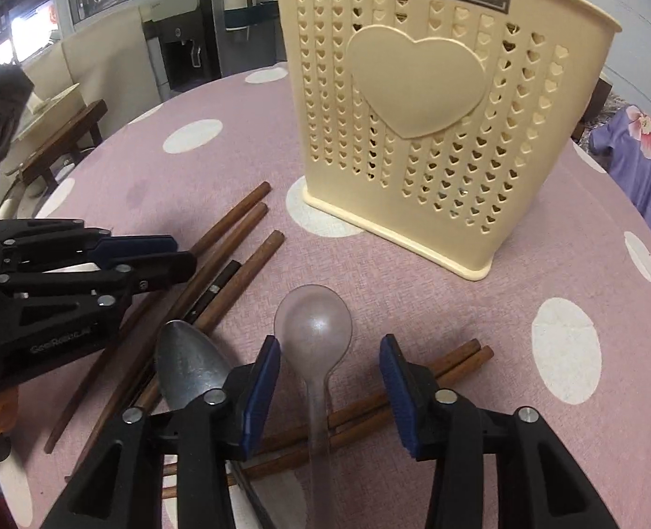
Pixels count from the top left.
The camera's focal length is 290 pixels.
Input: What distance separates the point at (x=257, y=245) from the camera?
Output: 0.171 m
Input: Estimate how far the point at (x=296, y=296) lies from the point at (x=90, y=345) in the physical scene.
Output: 0.100 m
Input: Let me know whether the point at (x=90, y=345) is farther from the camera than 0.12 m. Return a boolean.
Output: false
